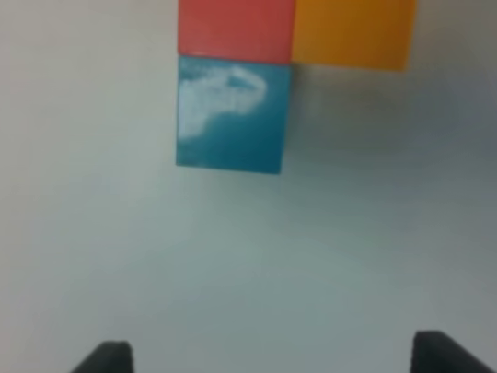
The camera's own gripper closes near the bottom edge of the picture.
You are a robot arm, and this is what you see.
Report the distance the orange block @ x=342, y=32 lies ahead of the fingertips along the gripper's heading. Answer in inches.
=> About 4.0 inches.
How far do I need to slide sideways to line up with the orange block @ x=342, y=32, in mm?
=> For the orange block @ x=342, y=32: 33 millimeters to the right.
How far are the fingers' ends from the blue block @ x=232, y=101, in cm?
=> Distance is 11.0 centimeters.
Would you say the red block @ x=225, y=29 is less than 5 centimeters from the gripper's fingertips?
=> No.
